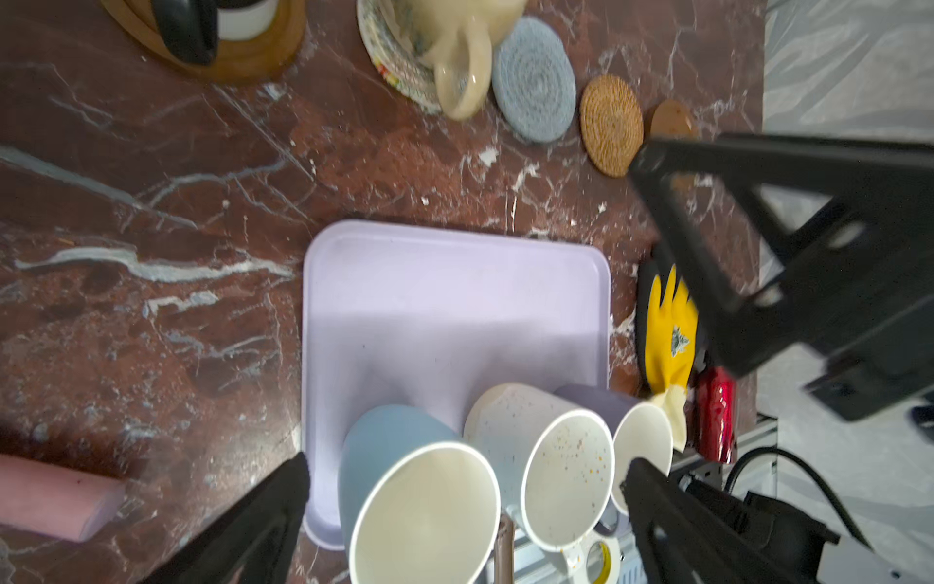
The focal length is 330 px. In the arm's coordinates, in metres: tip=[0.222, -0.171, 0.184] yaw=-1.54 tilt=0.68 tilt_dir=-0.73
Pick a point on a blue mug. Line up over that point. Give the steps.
Blue mug: at (394, 534)
Going straight down, the gripper lands at: (348, 366)
Gap right in the image ~ 0.015 m
Gap up in the image ~ -0.086 m
Image right, in the arm's axes = (cos(yaw), sin(yaw)) = (cos(-1.54), sin(-1.54)) = (0.031, -1.000)
Image up, in the arm's axes = (-sin(yaw), cos(yaw)) = (1.000, 0.031)
Move = gap right * image right + gap up * image up = 0.015 * (0.031, -1.000) + (-0.086) * (1.000, 0.031) = (-0.086, -0.018) m
Target = tip + move = (0.222, -0.171) + (-0.086, -0.018) = (0.136, -0.189) m
Length of the move = sqrt((-0.086)**2 + (-0.018)**2) = 0.088 m
Already lined up (within 0.02 m)? 0.088 >= 0.02, so no
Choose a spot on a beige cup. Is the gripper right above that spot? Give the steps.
Beige cup: at (449, 33)
Going straight down, the gripper lands at: (348, 366)
Gap right in the image ~ 0.047 m
Gap up in the image ~ 0.203 m
Image right, in the arm's axes = (cos(yaw), sin(yaw)) = (cos(-1.54), sin(-1.54)) = (0.031, -1.000)
Image up, in the arm's axes = (-sin(yaw), cos(yaw)) = (1.000, 0.031)
Move = gap right * image right + gap up * image up = 0.047 * (0.031, -1.000) + 0.203 * (1.000, 0.031) = (0.204, -0.041) m
Target = tip + move = (0.222, -0.171) + (0.204, -0.041) = (0.426, -0.212) m
Length of the move = sqrt(0.204**2 + (-0.041)**2) = 0.208 m
Lined up (within 0.02 m)? 0.208 >= 0.02, so no
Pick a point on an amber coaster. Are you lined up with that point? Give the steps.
Amber coaster: at (611, 114)
Going straight down, the gripper lands at: (348, 366)
Gap right in the image ~ 0.287 m
Gap up in the image ~ 0.241 m
Image right, in the arm's axes = (cos(yaw), sin(yaw)) = (cos(-1.54), sin(-1.54)) = (0.031, -1.000)
Image up, in the arm's axes = (-sin(yaw), cos(yaw)) = (1.000, 0.031)
Move = gap right * image right + gap up * image up = 0.287 * (0.031, -1.000) + 0.241 * (1.000, 0.031) = (0.250, -0.280) m
Target = tip + move = (0.222, -0.171) + (0.250, -0.280) = (0.472, -0.451) m
Length of the move = sqrt(0.250**2 + (-0.280)**2) = 0.375 m
Lined up (within 0.02 m)? 0.375 >= 0.02, so no
